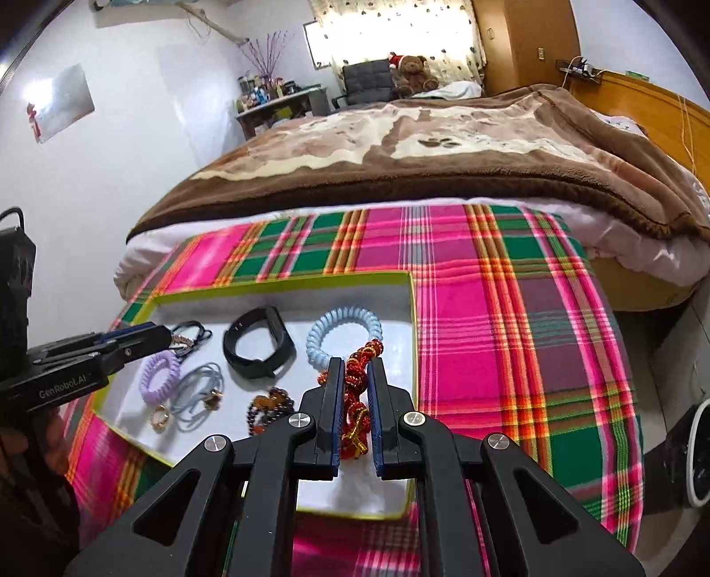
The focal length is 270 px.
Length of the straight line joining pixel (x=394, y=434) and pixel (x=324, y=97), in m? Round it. Roughly 2.57 m
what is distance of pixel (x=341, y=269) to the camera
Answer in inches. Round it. Roughly 10 in
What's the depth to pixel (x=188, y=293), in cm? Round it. Roughly 24 cm
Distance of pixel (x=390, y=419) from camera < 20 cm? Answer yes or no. Yes
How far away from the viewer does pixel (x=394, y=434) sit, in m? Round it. Roughly 0.07 m
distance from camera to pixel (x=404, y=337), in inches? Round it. Roughly 7 in
